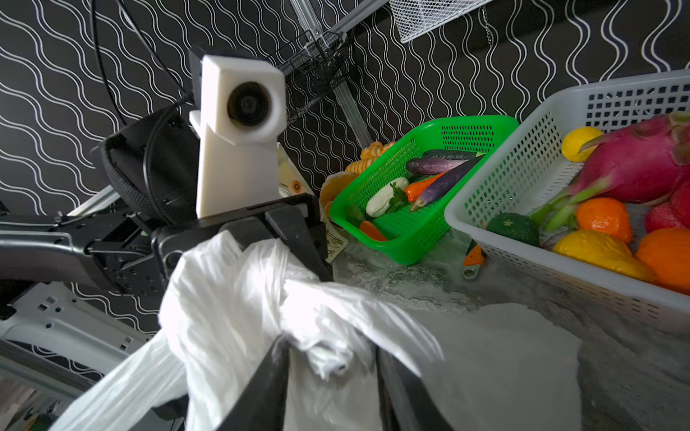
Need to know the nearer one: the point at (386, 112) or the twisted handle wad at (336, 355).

The twisted handle wad at (336, 355).

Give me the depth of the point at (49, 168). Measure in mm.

490 millimeters.

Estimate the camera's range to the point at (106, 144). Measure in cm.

15.4 centimeters.

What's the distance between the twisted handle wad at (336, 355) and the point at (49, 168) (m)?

0.718 meters.

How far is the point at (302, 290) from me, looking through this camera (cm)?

9.3 centimeters.

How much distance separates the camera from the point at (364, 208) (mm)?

622 millimeters.

